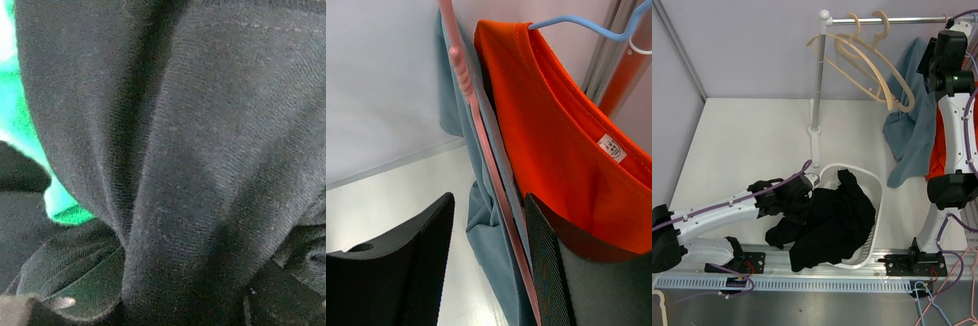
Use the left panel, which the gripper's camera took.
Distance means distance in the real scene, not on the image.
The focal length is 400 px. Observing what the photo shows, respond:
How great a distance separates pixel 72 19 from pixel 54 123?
0.03 m

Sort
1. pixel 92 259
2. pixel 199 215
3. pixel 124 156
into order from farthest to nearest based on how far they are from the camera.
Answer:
1. pixel 92 259
2. pixel 124 156
3. pixel 199 215

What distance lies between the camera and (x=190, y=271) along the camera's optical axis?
3.28 inches

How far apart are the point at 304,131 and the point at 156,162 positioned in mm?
35

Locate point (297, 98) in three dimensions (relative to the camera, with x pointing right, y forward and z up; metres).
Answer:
(0.031, 0.090, 0.015)

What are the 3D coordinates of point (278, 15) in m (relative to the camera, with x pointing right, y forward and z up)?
(0.026, 0.088, 0.033)

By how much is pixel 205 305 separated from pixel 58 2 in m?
0.09

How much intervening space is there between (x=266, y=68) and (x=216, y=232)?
37mm

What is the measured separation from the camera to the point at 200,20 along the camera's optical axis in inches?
3.54

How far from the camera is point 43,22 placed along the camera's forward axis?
11.4 cm

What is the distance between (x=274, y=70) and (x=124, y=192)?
49 millimetres

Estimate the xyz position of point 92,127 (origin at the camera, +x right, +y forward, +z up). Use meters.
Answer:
(-0.019, 0.109, 0.010)

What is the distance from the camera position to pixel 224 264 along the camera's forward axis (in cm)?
8.6

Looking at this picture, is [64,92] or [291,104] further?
[64,92]

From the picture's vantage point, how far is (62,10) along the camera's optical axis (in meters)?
0.11

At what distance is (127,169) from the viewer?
107mm

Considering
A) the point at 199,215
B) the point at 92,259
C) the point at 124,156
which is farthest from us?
the point at 92,259

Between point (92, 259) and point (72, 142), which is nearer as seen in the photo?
point (72, 142)

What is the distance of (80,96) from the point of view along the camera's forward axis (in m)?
0.11

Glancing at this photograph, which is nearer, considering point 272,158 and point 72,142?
point 272,158

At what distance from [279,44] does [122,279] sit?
6.3 cm

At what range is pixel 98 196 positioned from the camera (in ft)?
0.38

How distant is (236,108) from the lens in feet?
0.28
